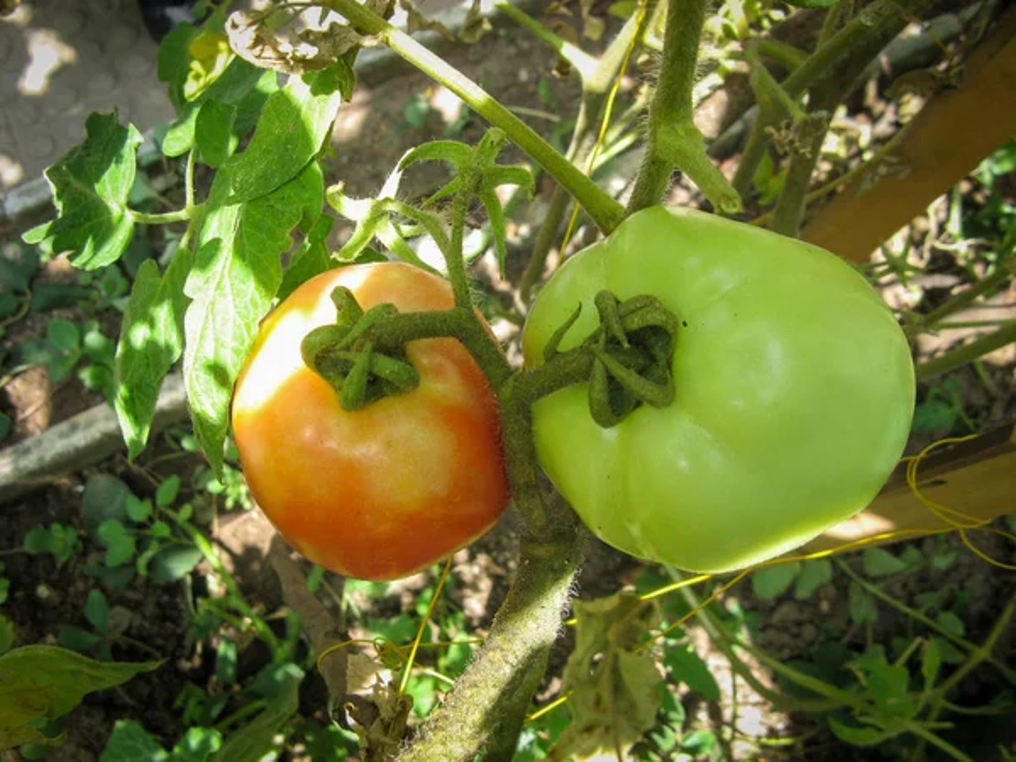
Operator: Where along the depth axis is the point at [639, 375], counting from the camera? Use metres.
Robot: Approximately 0.249 m.
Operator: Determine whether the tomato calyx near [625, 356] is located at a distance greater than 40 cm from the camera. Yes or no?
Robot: No
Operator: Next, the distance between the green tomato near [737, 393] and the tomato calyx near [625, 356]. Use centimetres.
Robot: It's about 2.3 cm.
